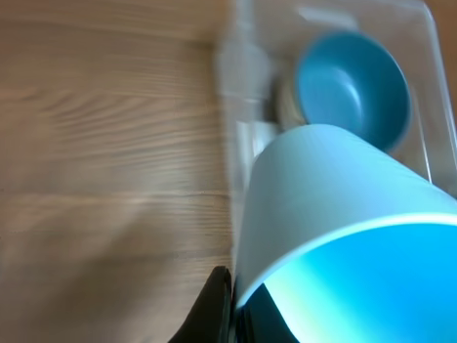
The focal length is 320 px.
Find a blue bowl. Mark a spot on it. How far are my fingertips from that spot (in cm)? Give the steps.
Where the fingertips would meet: at (234, 280), depth ~ 9.5 cm
Blue bowl: at (352, 95), depth ~ 46.2 cm
Ahead = object depth - fingertip depth = 46.2 - 9.5 = 36.7 cm
Right of the fingertips ~ 16.8 cm
Down from the fingertips ~ -14.0 cm
Straight-line distance = sqrt(ahead**2 + right**2 + down**2) = sqrt(36.7**2 + 16.8**2 + (-14.0)**2) = 42.7 cm
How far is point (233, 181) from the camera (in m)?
0.42
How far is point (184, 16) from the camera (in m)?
0.44
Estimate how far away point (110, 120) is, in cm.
38.1
